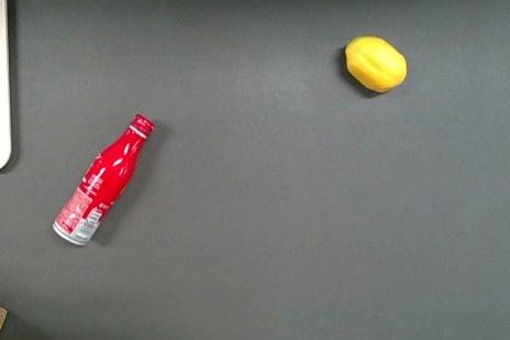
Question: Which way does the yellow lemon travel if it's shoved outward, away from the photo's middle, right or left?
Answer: right

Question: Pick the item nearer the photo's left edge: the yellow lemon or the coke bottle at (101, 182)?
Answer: the coke bottle

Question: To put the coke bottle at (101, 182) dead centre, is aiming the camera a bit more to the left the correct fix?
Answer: yes

